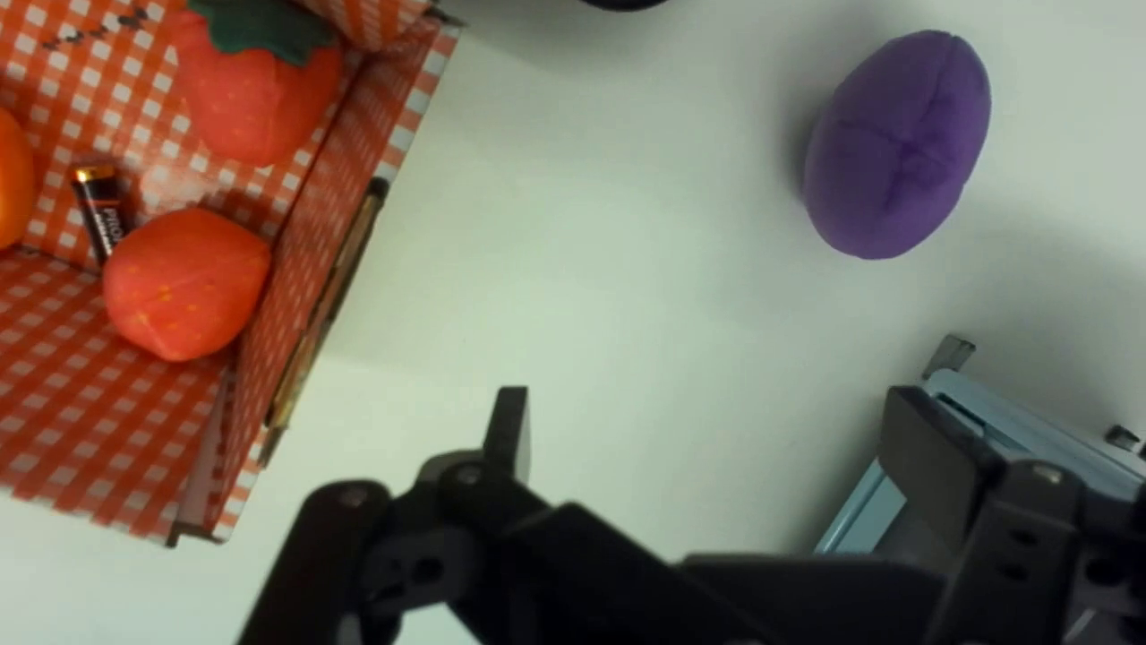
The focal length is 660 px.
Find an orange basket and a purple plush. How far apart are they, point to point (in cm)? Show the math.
Orange basket: at (81, 402), depth ≈ 21.7 cm
Purple plush: at (900, 148), depth ≈ 23.6 cm
Difference in the image plane ≈ 29.4 cm
Depth difference = 23.6 − 21.7 = 1.9 cm
Distance = √(difference in the image plane² + depth difference²) = √(29.4² + 1.9²) = 29.5 cm
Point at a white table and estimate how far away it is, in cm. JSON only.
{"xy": [590, 269], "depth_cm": 28.9}
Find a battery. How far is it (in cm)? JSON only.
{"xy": [100, 214], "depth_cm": 24.0}
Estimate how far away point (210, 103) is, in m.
0.203
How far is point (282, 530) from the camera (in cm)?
31.6
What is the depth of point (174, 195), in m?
0.252
